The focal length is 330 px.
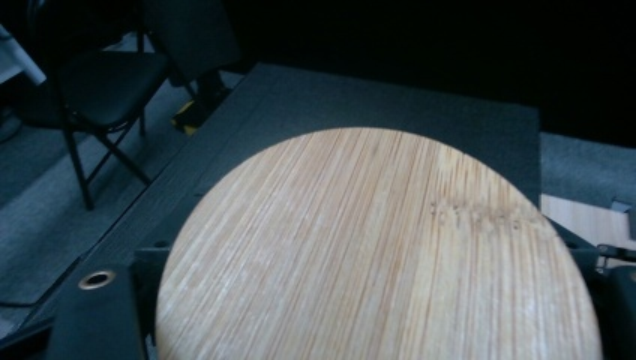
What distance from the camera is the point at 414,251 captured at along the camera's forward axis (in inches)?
2.61

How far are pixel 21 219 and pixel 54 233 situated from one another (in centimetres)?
19.6

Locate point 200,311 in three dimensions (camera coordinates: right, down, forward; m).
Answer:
(-0.022, 0.025, 0.061)

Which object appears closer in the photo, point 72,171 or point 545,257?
point 545,257

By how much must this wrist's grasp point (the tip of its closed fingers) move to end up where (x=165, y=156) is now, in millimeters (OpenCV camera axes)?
(-688, -113, 1332)

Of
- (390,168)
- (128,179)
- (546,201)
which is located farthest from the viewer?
(128,179)

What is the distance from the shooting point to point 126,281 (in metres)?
0.067

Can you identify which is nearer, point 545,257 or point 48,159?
point 545,257

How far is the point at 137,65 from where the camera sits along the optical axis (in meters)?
1.155

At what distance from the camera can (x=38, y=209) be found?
136.6 centimetres

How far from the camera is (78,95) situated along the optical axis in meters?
1.058

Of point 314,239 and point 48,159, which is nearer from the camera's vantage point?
point 314,239

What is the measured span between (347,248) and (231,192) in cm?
3.1

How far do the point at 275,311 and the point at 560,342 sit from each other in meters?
0.049

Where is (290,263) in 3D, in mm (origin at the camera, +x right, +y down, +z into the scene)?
(-6, 17, 66)

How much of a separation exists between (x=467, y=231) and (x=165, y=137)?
5.424 ft

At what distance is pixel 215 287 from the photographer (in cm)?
6.4

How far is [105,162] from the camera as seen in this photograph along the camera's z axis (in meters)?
1.496

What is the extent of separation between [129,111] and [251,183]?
3.668 feet

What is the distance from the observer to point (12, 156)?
158.9cm

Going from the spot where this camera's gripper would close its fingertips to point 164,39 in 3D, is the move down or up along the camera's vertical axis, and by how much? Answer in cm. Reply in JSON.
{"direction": "up", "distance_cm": 49.1}

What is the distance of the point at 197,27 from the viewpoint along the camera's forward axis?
110.2cm

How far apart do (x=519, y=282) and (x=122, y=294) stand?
0.077m

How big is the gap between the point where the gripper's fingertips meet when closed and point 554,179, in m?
1.337

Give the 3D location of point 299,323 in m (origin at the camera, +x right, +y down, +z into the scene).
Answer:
(-0.003, 0.026, 0.058)

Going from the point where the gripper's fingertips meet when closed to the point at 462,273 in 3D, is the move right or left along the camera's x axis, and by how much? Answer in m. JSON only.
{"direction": "right", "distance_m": 0.018}

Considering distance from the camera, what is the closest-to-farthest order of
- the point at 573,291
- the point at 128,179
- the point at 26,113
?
the point at 573,291 → the point at 26,113 → the point at 128,179
